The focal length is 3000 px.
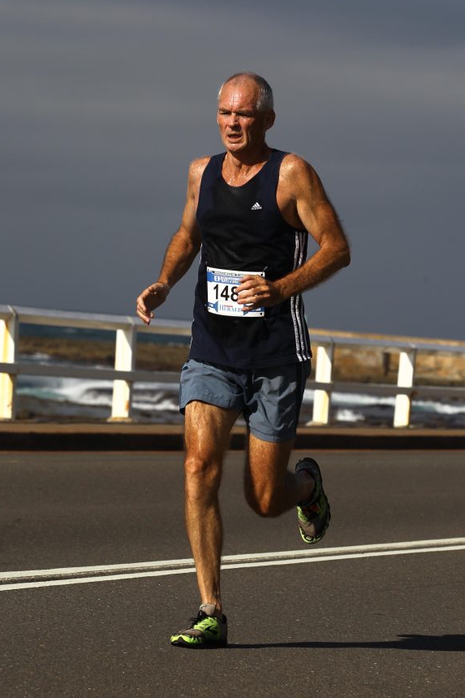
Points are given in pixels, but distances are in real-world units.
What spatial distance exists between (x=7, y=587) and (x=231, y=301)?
2.57 metres

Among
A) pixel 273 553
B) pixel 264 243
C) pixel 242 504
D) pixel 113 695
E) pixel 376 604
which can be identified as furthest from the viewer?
pixel 242 504

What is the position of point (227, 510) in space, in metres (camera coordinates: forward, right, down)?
(21.06, -0.03, 1.13)

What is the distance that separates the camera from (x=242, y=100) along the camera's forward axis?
11.7 meters

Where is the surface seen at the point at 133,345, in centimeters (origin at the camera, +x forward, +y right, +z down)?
(3136, -103, -3)

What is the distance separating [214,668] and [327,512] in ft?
8.65

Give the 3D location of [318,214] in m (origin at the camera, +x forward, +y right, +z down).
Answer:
(11.79, 0.34, -0.53)

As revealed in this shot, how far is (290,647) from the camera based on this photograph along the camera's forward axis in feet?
39.1

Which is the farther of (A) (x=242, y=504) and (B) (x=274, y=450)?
(A) (x=242, y=504)

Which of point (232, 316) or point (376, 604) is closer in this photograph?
point (232, 316)

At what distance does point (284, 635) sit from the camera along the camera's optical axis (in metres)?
12.4

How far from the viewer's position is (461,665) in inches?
460

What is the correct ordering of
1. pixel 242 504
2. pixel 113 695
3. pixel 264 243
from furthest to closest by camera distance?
pixel 242 504 → pixel 264 243 → pixel 113 695

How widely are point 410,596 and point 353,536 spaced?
4298 mm

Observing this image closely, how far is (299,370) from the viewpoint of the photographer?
12.1m

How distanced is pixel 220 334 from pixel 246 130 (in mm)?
846

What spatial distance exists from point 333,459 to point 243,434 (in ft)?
9.56

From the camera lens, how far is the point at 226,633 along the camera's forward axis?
11.8 metres

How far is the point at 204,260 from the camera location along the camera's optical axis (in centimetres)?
1209

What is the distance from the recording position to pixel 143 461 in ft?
88.1

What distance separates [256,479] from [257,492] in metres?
0.07

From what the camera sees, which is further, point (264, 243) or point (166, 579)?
point (166, 579)

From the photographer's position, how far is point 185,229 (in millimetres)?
12851
